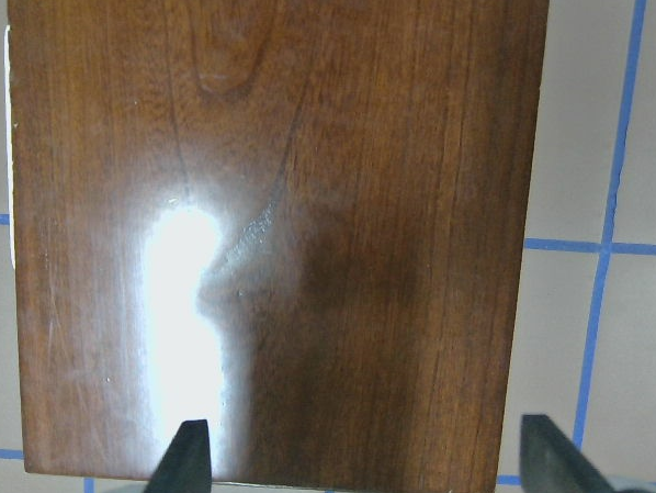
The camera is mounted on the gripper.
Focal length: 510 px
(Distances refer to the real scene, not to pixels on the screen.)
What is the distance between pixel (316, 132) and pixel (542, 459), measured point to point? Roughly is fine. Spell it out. Seven inches.
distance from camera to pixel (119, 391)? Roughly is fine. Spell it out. Eleven inches.
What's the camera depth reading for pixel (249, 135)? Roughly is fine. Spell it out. Ten inches.
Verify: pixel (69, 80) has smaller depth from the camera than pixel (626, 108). Yes.
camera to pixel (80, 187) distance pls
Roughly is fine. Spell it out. Ten inches.
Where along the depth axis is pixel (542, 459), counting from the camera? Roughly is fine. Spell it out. Five inches.
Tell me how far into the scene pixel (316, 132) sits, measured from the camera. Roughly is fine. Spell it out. Ten inches.
